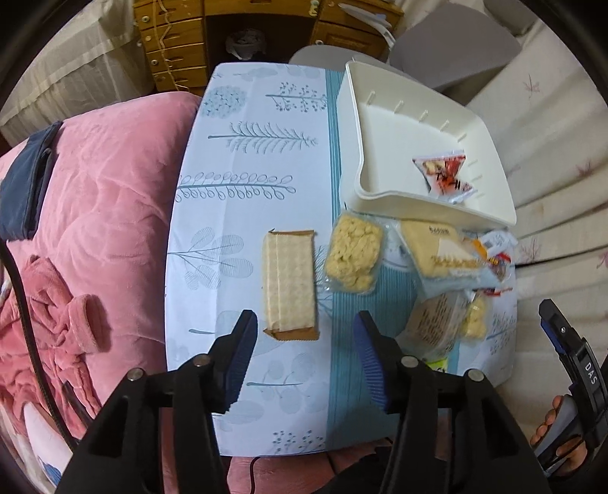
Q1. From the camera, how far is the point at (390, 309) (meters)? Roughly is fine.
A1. 0.30 meters

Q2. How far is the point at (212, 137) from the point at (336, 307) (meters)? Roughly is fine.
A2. 0.30 meters

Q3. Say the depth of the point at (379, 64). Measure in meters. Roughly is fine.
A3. 0.37 meters

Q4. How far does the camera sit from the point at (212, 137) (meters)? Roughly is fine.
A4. 0.30 meters

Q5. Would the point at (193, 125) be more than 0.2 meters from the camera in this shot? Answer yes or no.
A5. Yes

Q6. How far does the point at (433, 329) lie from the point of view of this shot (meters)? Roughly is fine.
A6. 0.25 meters

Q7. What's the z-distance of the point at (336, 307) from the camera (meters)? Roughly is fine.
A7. 0.28 meters

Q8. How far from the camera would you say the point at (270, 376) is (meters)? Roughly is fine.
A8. 0.25 meters

